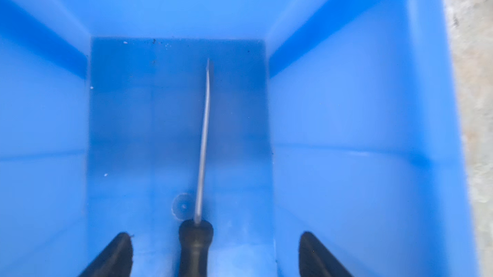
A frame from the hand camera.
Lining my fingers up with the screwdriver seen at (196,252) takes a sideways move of 0.012 m to the left.
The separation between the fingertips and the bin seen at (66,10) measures 0.130 m.
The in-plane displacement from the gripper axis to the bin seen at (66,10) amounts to 0.080 m to the left and 0.077 m up.
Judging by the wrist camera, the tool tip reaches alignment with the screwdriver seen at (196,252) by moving down.
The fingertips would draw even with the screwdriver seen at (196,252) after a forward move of 0.024 m.
